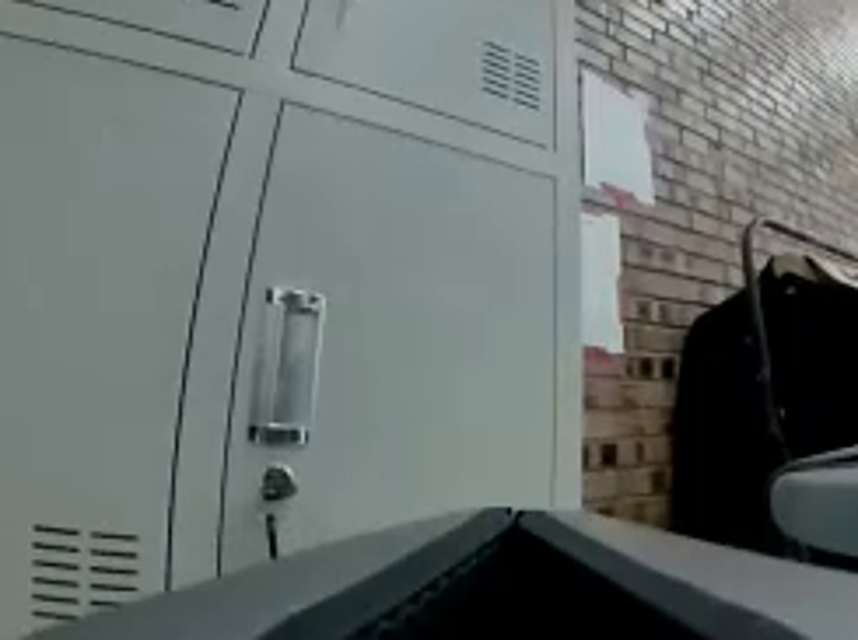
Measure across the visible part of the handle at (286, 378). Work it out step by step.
Actual size ≈ 10.8 cm
Edges: (279, 446), (297, 290)
Apparent size = √((297 − 279)² + (446 − 290)²) = 157 px
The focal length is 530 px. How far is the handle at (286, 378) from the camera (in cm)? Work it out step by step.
Depth = focal length × actual size ÷ apparent size = 530 × 10.8 ÷ 157 = 36.5 cm
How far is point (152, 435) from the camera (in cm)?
28.6
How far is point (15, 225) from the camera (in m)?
0.27
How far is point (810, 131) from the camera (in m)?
1.81
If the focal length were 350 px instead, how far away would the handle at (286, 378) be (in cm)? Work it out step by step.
Depth = focal length × actual size ÷ apparent size = 350 × 10.8 ÷ 157 = 24.1 cm
